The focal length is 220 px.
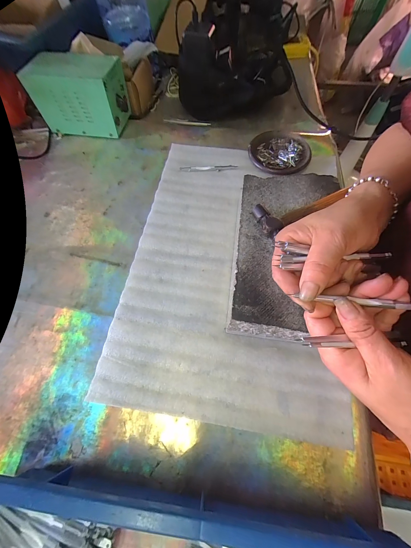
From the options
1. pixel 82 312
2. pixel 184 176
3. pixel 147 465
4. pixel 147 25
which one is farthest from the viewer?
pixel 147 25

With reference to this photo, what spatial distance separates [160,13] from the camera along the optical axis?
1.884ft

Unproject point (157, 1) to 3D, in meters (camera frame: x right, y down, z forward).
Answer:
(-0.119, -0.684, 0.545)

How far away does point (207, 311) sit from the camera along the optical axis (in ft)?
1.03

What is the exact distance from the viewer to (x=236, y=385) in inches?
10.87

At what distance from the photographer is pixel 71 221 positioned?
0.39 meters

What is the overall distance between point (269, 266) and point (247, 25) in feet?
2.00

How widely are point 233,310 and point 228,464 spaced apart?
0.17 meters

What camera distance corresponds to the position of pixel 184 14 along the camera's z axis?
0.40 meters

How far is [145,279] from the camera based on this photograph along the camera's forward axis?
13.11 inches

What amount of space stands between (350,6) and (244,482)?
1867 mm

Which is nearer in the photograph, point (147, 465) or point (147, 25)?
point (147, 465)

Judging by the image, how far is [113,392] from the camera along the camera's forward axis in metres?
0.27

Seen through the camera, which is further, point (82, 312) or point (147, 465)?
point (82, 312)

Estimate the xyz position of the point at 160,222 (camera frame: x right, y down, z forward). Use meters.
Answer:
(-0.078, -0.089, 0.373)

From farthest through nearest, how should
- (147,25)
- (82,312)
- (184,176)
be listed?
(147,25)
(184,176)
(82,312)

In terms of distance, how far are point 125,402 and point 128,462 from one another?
61mm

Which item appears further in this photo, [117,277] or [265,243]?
[117,277]

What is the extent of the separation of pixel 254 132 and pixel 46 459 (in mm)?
627

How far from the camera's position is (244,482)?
242mm

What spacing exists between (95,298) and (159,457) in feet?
0.73

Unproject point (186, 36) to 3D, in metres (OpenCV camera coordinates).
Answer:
(-0.035, -0.448, 0.409)

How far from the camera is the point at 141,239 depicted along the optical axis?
359mm
